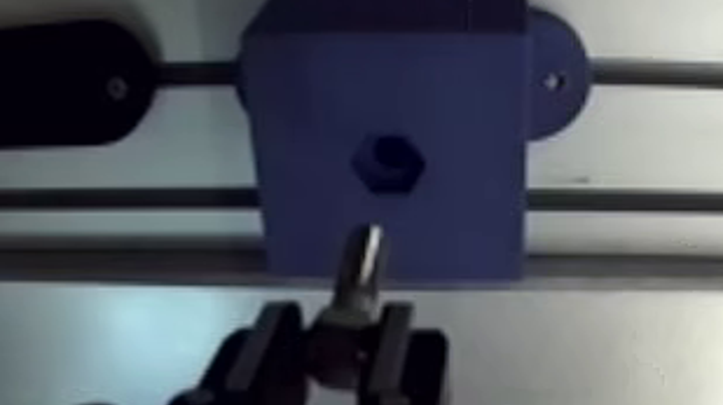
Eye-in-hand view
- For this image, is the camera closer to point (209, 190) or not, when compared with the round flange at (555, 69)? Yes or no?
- no
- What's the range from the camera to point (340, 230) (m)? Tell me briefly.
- Measured from the camera, point (340, 230) is 0.254 metres away.
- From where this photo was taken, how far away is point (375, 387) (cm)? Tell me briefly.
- The depth of point (375, 387) is 14.1 centimetres.
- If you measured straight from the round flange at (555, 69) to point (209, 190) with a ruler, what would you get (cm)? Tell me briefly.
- Between the round flange at (555, 69) and point (209, 190), the distance is 13.9 centimetres.
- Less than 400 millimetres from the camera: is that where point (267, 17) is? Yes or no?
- yes
